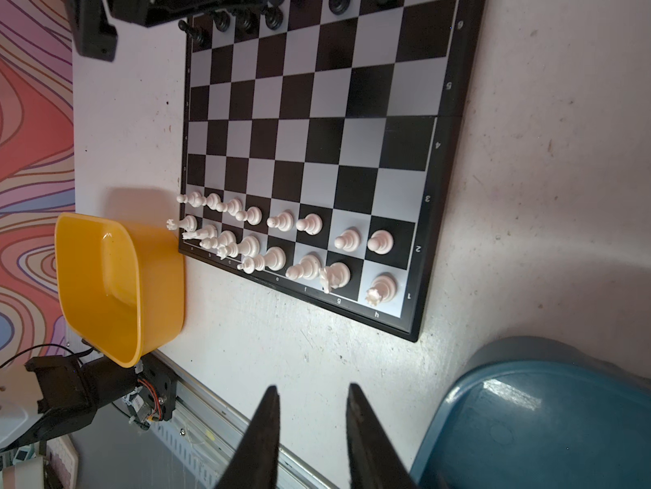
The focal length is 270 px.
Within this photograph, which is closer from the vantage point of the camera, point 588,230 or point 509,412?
point 588,230

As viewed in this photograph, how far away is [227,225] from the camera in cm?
27.8

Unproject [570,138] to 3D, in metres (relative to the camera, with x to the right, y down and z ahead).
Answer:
(0.137, -0.056, 0.163)

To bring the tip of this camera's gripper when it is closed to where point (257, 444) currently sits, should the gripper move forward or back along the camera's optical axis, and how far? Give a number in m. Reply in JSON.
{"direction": "back", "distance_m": 0.028}

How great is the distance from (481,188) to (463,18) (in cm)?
9.5

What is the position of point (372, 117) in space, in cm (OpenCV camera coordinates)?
(3.2, -8.5, 19.9)

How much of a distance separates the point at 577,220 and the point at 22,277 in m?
0.817

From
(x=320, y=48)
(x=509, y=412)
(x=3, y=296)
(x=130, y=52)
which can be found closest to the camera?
(x=509, y=412)

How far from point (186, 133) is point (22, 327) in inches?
22.83

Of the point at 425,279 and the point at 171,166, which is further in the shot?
the point at 171,166

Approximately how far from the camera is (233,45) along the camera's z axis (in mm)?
254

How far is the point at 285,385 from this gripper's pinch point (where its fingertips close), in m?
0.208

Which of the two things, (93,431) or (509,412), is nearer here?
(509,412)

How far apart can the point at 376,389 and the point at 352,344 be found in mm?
38

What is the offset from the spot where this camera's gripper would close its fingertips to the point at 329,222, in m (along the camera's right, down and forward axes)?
(0.009, -0.066, 0.127)

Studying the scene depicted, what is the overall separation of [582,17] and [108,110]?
549 millimetres

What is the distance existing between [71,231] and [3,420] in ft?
0.792

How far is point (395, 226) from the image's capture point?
0.647ft

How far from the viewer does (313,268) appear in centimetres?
22.1

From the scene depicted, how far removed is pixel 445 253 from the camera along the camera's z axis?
19.8 cm

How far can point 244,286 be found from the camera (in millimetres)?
297

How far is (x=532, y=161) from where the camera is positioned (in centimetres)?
17.2

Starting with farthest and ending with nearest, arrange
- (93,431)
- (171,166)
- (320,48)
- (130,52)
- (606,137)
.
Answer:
(93,431) → (130,52) → (171,166) → (320,48) → (606,137)

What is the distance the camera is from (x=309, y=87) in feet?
0.720

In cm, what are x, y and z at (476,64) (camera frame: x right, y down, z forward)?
(9.5, -10.7, 18.0)

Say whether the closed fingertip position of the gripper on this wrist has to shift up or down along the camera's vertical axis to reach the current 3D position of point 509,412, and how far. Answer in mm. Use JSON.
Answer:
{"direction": "down", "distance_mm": 52}

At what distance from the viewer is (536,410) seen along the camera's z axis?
178 mm
